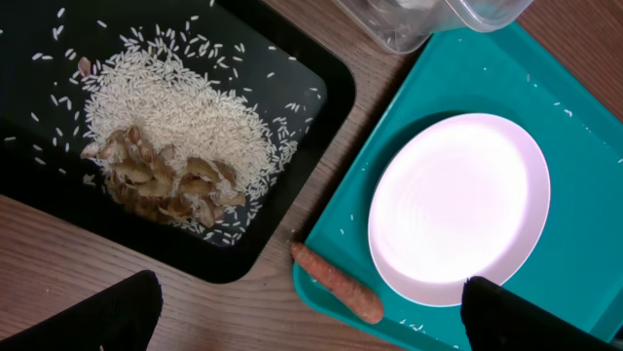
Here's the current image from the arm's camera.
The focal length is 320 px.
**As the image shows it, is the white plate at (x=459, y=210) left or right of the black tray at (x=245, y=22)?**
Right.

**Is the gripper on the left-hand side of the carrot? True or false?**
True.

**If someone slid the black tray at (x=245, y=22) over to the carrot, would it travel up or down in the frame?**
Down.

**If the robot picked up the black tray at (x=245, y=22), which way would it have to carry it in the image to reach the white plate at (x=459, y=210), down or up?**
Down.

